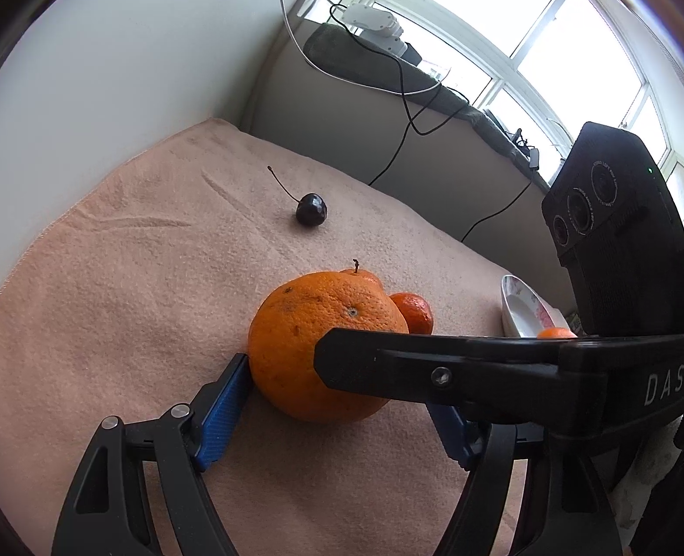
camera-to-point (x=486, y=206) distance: 48.3 centimetres
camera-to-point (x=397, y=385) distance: 6.5 centimetres
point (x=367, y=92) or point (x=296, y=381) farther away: Point (x=367, y=92)
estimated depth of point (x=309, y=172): 28.5 centimetres
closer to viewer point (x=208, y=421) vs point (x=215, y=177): Point (x=208, y=421)
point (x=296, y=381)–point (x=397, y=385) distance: 4.1 centimetres
